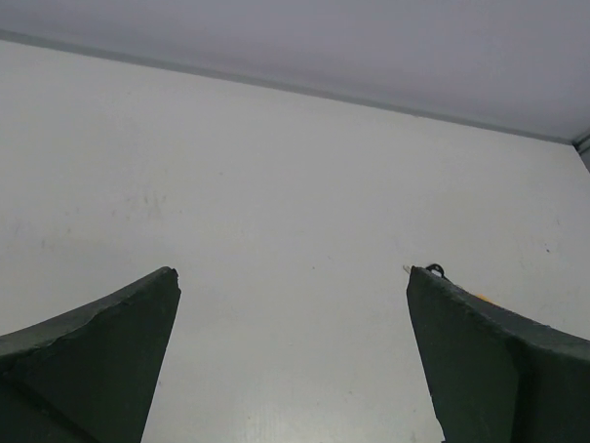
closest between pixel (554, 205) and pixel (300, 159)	Pixel (300, 159)
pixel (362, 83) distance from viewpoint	25.1 inches
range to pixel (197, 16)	20.3 inches
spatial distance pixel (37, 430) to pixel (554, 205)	31.6 inches
